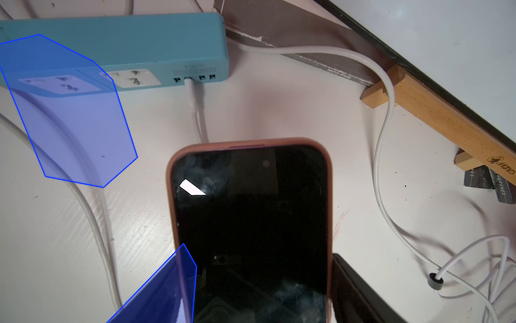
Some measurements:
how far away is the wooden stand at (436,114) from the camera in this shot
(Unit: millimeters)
roughly 164 millimeters
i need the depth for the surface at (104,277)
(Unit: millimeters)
roughly 169 millimeters
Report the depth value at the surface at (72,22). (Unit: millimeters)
roughly 120 millimeters
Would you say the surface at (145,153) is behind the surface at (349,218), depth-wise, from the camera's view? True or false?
false
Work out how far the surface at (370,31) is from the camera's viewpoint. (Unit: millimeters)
roughly 150 millimeters
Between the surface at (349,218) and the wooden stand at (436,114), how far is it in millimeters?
roughly 127 millimeters
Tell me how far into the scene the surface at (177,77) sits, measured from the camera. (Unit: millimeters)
roughly 159 millimeters
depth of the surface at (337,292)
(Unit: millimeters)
roughly 84 millimeters
